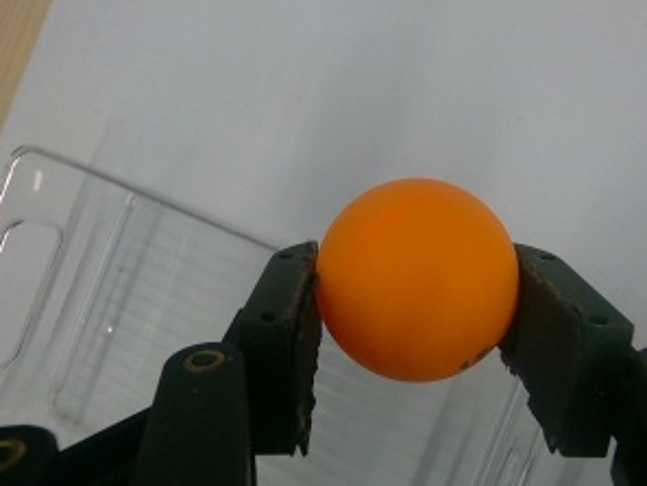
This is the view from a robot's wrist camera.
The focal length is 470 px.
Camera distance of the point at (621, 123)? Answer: Approximately 21.7 centimetres.
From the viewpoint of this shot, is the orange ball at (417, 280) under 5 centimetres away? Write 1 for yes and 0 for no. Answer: 0
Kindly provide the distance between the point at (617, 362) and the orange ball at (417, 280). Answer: Approximately 3.0 centimetres.
